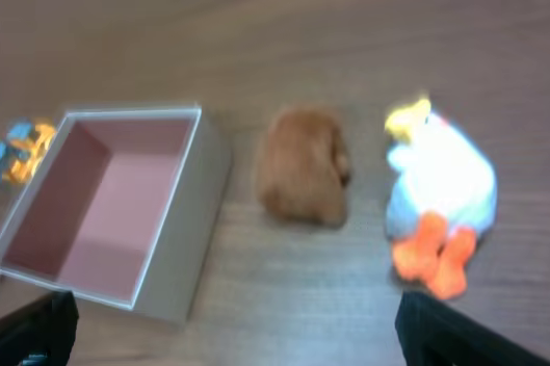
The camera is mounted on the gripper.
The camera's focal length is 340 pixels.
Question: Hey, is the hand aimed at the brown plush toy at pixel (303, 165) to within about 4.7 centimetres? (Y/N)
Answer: N.

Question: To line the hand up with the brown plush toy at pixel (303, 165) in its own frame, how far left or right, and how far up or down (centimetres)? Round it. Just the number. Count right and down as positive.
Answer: 6, 3

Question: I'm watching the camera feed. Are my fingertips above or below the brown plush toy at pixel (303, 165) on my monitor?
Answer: Below.

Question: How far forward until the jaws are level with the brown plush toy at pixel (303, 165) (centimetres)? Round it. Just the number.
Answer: 19

